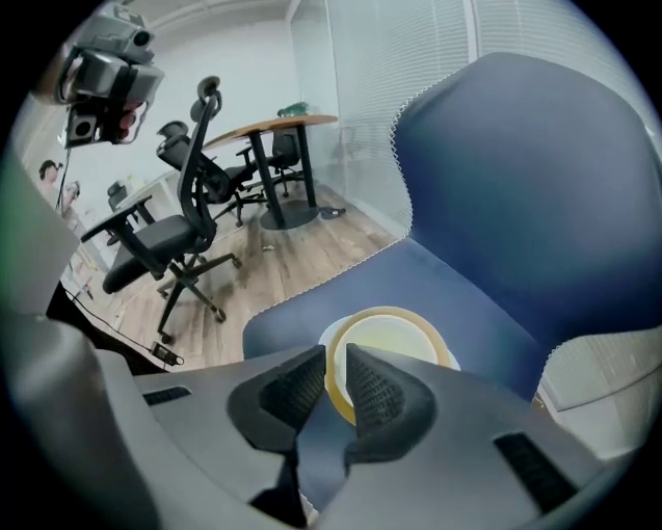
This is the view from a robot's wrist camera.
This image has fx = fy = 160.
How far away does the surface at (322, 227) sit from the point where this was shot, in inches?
48.9 inches
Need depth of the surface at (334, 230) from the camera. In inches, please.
47.3 inches
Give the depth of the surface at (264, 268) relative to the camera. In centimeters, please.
97.5 centimeters
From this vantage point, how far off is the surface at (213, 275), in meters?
0.970 meters
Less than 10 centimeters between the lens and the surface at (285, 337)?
No
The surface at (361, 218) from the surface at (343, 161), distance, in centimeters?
60.0 centimeters
